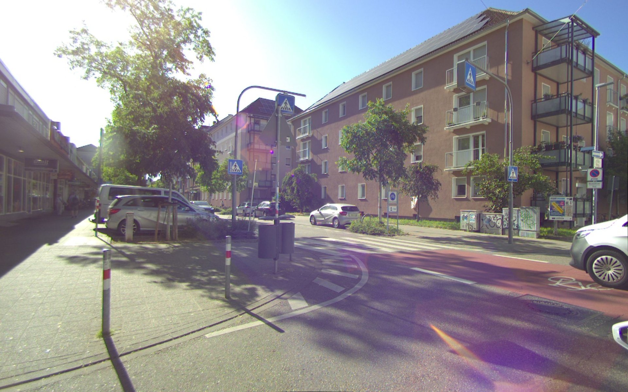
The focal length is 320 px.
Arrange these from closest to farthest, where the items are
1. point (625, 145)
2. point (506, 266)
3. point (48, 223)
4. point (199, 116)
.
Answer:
point (506, 266), point (199, 116), point (48, 223), point (625, 145)

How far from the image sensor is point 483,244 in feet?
39.8

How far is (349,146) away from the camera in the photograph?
723 inches

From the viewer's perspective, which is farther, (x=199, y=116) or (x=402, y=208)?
(x=402, y=208)

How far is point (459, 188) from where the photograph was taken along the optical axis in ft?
74.2

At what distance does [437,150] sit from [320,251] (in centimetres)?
1764

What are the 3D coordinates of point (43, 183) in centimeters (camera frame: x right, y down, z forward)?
(-2085, -112, 2456)

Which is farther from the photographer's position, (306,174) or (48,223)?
(306,174)

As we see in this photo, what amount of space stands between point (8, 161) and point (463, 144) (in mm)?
27044

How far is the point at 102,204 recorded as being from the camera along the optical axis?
44.9 feet

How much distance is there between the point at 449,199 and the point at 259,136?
19535mm

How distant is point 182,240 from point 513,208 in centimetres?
1483

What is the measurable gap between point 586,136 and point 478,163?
1424cm

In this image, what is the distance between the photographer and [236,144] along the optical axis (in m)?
51.9

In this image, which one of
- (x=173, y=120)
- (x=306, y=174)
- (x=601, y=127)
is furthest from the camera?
(x=306, y=174)

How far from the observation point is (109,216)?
11.8 meters

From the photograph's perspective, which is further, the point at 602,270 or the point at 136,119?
the point at 136,119

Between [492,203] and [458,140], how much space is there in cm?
708

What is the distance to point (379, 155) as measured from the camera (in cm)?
1732

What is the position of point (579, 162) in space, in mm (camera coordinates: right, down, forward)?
(15894, -2064, 19492)

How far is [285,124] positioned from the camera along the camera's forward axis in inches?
253

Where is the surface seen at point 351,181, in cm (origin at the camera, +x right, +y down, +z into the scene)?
(352, -158, 3205)

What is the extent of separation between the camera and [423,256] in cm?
844
